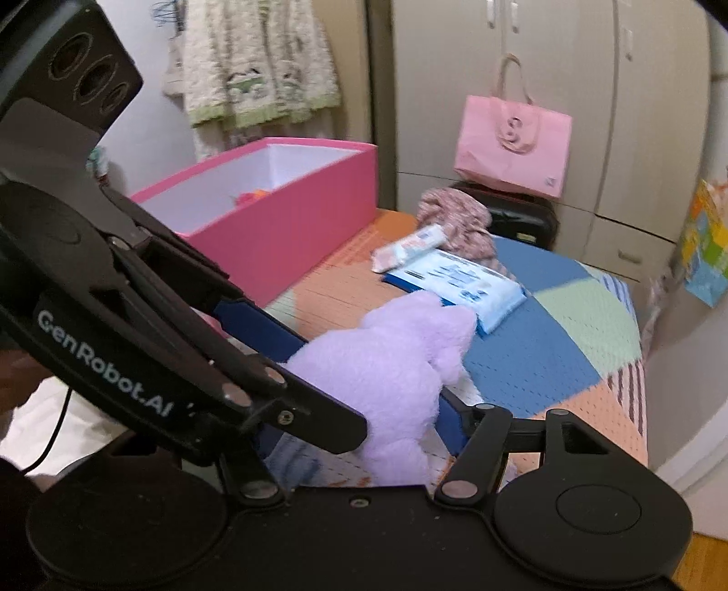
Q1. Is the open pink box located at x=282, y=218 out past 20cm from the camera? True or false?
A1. true

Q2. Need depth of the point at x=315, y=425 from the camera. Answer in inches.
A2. 4.0

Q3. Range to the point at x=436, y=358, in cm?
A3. 14.3

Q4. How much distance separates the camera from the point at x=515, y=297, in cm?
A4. 30.7

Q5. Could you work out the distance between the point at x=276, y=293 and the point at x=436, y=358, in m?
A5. 0.234

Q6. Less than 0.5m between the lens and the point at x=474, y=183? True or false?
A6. false

